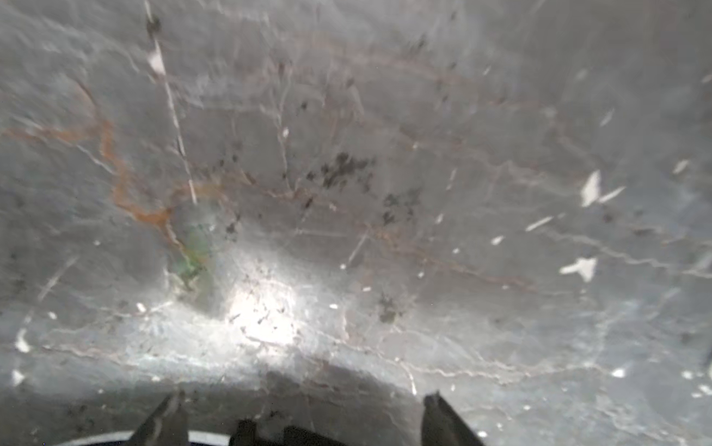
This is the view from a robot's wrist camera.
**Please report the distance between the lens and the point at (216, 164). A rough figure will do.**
roughly 97 mm

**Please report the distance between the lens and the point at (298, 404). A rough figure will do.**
roughly 130 mm

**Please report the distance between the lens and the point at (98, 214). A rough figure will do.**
roughly 96 mm

